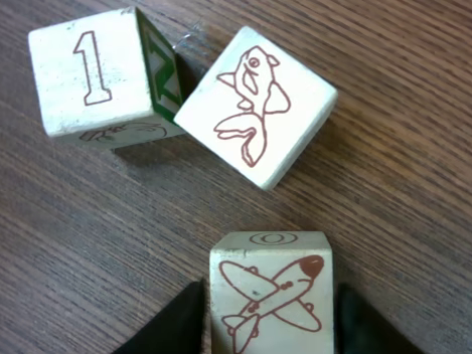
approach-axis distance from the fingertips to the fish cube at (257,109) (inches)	0.3
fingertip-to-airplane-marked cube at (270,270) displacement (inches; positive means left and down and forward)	(0.0, -0.7, -0.4)
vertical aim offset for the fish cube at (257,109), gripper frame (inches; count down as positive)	-2.1
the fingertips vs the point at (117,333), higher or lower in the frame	higher
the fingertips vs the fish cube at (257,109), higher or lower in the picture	lower
